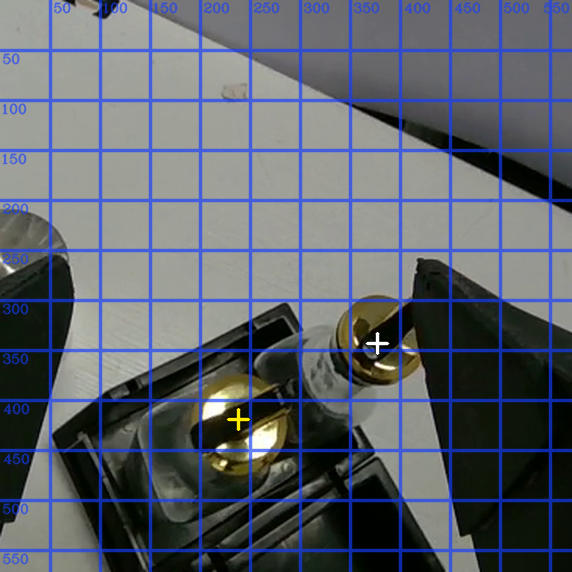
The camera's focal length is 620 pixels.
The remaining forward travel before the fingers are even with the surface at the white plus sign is 17mm.
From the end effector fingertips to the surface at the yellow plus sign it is 68mm.
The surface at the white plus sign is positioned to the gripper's right.
